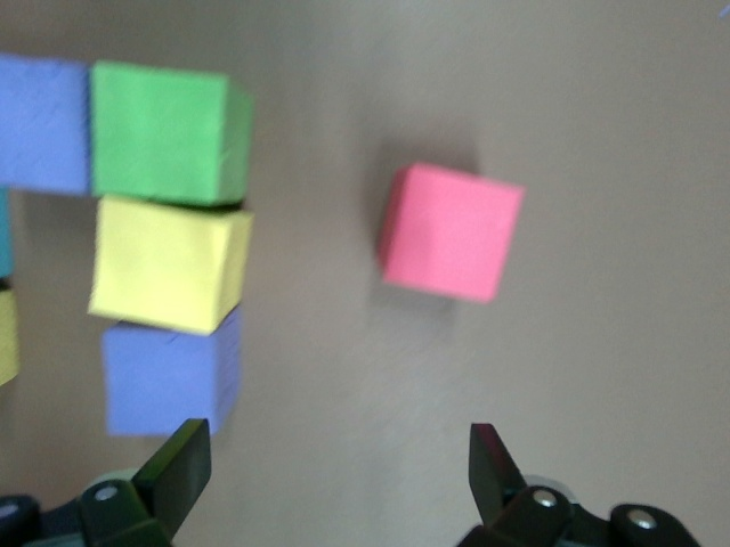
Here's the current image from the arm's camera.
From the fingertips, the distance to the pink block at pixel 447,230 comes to 11.6 cm.
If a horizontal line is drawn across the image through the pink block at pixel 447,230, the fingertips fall below it.
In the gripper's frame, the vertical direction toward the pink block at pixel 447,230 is up.
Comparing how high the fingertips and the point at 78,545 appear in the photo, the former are higher.
